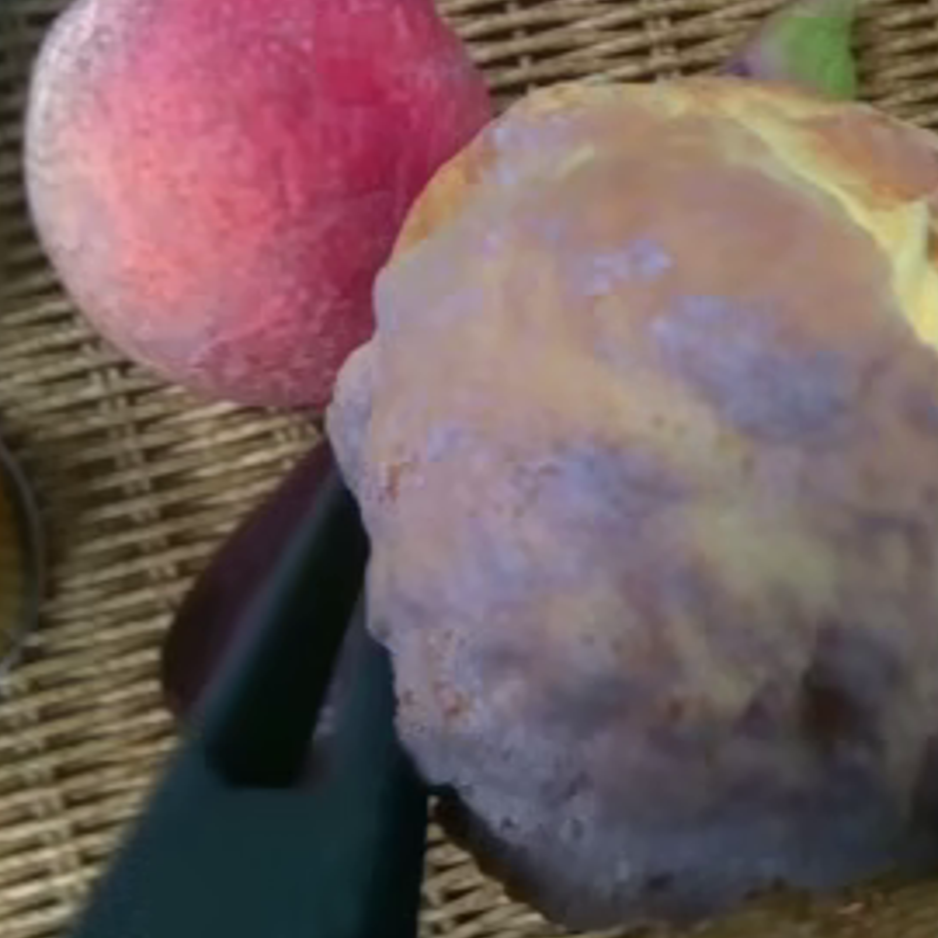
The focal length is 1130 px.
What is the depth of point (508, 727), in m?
0.087
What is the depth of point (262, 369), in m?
0.155
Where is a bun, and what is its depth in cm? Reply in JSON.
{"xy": [703, 495], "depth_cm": 8.5}
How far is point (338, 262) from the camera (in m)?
0.145
